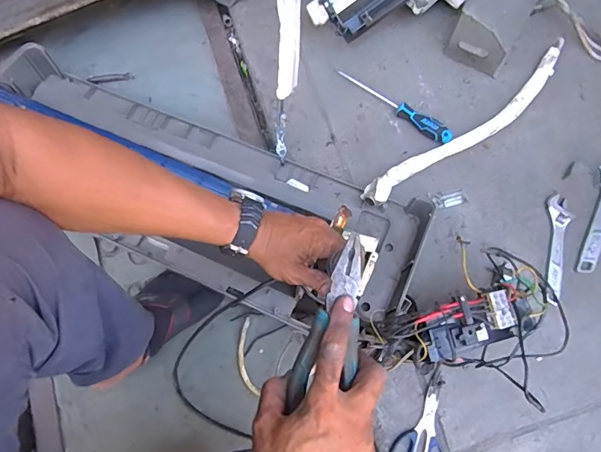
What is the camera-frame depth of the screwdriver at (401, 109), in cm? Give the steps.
Opposite edges: (337, 71), (452, 139)
True span parallel to the image plane ~ 25.3 cm
Span in pixels = sqrt((452 - 337)**2 + (139 - 71)**2) = 134 px
Focal length ~ 420 px
Distance = focal length * true span / span in pixels = 420 * 25.3 / 134 = 79.3 cm
